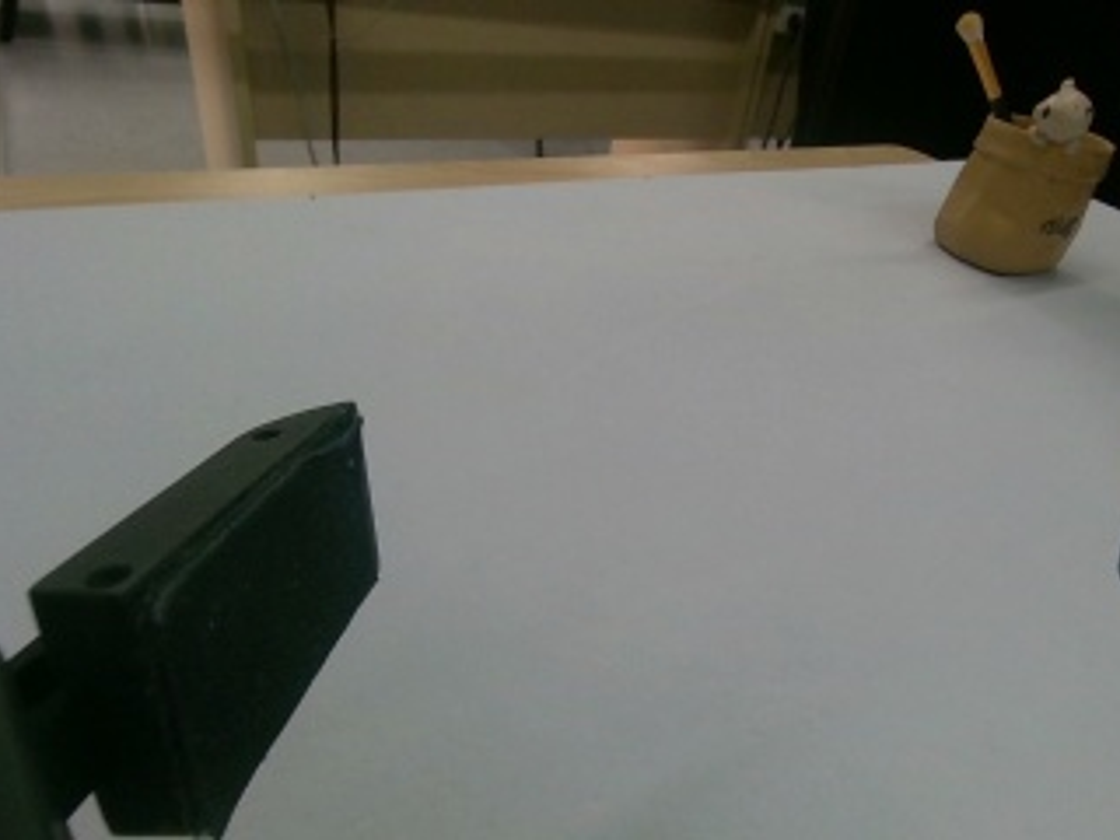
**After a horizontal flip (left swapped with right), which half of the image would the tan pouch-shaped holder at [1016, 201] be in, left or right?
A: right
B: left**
B

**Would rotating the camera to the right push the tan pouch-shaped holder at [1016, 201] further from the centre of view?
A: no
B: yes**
A

